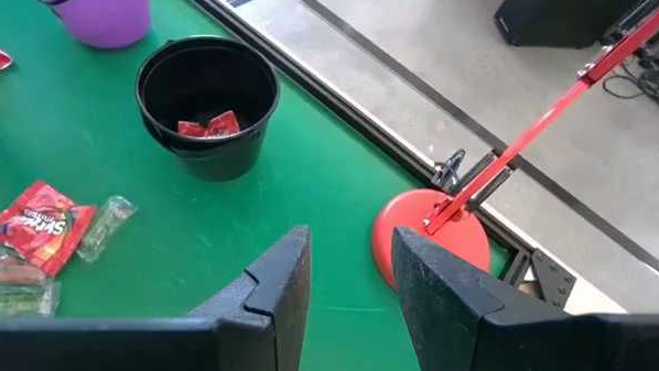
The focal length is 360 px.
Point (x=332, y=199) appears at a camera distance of 470 millimeters.
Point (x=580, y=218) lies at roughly 1621 millimeters from the camera.
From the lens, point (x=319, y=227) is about 448 millimeters away.
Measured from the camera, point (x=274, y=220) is 441 millimeters away.
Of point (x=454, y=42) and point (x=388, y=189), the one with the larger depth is point (x=454, y=42).
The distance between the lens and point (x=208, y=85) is 456 millimeters.
